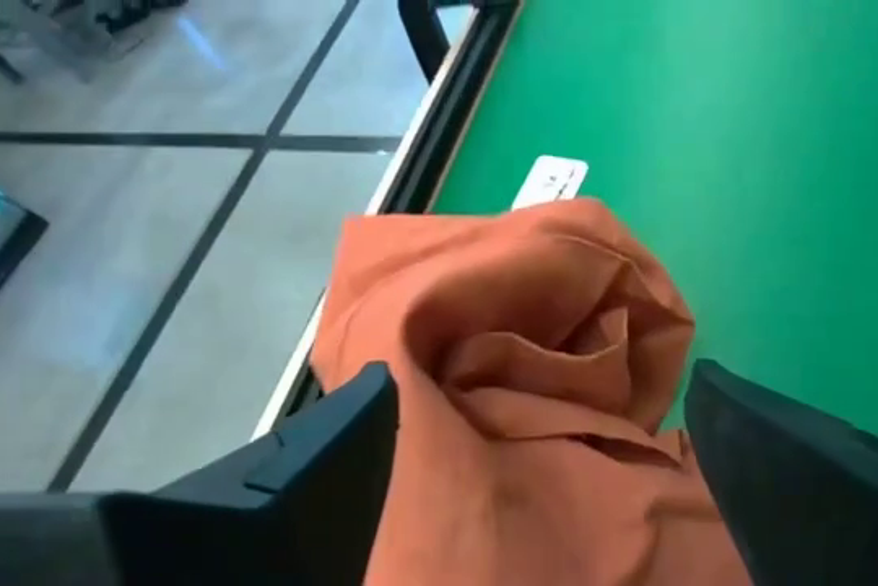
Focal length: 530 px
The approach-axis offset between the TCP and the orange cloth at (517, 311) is 7.2 centimetres.
